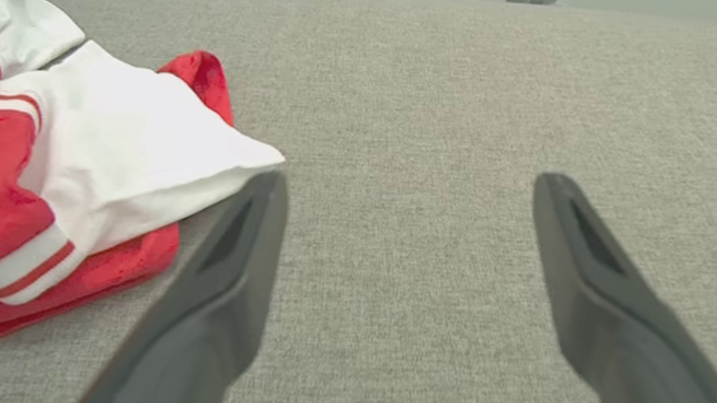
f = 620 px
Quick one: depth of the surface at (383, 347)?
21.3 cm.
Tell me if the surface at (585, 279) is farther away than the surface at (395, 148). Return a boolean.
False
Which one is more in the foreground, the surface at (203, 67) or the surface at (204, 180)?
The surface at (204, 180).
How far does the surface at (395, 148) sit from the surface at (204, 180)?
9.2 cm.
